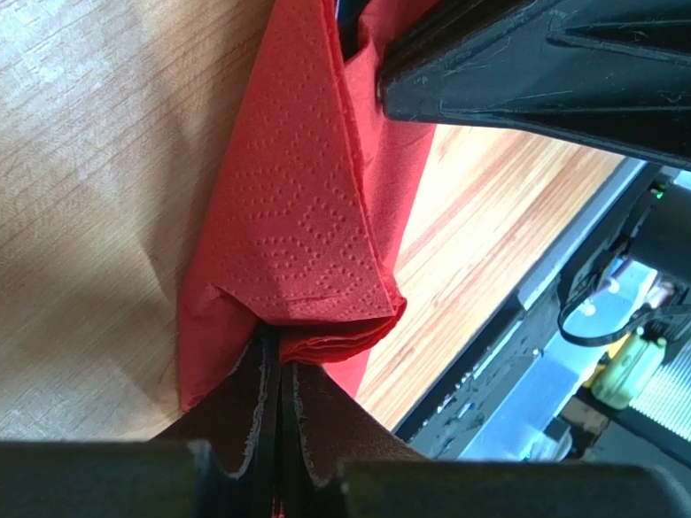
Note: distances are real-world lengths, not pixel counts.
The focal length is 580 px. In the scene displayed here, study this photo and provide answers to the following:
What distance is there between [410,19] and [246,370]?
8.0 centimetres

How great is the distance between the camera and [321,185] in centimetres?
10.8

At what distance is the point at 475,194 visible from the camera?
224 mm

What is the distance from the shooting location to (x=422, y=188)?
186 millimetres

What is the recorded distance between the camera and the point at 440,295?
0.826 feet

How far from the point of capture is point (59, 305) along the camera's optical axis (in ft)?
0.324

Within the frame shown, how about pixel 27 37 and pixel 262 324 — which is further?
pixel 262 324

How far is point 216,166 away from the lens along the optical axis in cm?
11.3

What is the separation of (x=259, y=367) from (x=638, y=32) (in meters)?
0.089

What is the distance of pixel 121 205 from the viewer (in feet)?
0.325

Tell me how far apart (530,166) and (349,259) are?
0.556 ft

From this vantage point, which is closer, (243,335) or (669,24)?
(669,24)

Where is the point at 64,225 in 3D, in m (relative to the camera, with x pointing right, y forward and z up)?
(-0.047, 0.092, 0.006)

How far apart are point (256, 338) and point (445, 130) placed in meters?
0.092

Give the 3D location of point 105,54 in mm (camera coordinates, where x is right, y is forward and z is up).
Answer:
(-36, 83, 31)

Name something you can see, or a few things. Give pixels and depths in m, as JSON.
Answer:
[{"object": "napkin", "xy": [294, 209], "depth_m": 0.110}]

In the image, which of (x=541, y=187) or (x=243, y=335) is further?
(x=541, y=187)

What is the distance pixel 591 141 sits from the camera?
122 mm
